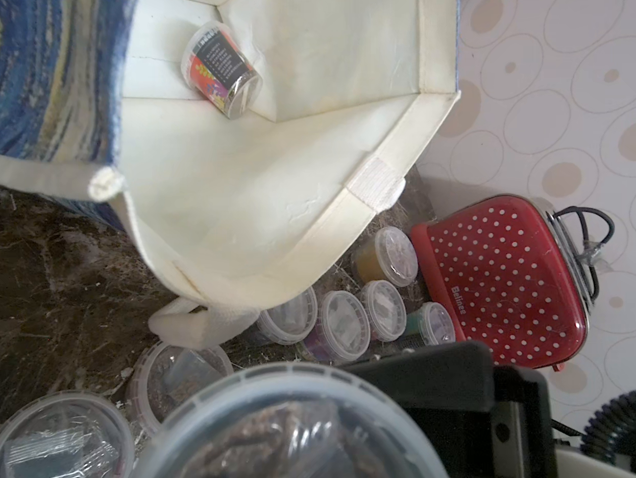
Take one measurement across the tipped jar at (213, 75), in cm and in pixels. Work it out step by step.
True span ≈ 6.3 cm
Opposite edges: (193, 89), (243, 56)
Span in the image = √((243 - 193)² + (89 - 56)²) = 60 px
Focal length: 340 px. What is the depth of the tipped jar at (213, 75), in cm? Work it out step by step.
Distance from the camera = focal length × true span / span in the image = 340 × 6.3 / 60 = 35.7 cm
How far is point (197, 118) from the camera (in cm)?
37.3
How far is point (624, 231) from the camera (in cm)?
58.1
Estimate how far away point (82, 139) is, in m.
0.100
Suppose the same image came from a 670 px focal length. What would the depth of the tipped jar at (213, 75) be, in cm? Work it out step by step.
Distance from the camera = focal length × true span / span in the image = 670 × 6.3 / 60 = 70.3 cm
